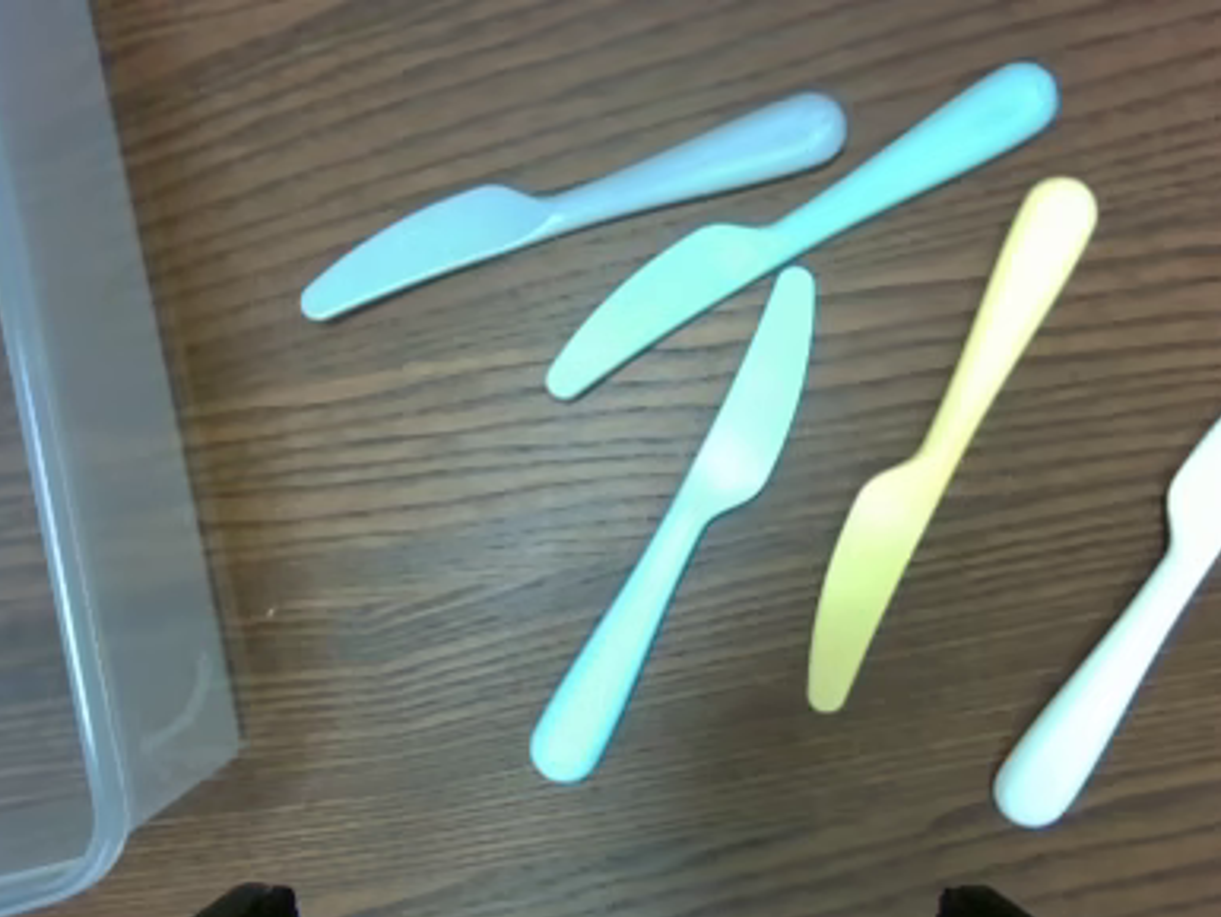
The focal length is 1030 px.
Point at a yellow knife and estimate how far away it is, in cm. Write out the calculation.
Location: (1060, 211)
Endpoints: (809, 680), (1071, 180)
Apparent span = sqrt((1071 - 809)**2 + (680 - 180)**2) = 564 px
True span ~ 16.8 cm
Depth = focal length * true span / apparent span = 1030 * 16.8 / 564 = 30.7 cm
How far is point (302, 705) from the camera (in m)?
0.333
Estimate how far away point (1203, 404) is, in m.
0.307
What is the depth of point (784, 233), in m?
0.314
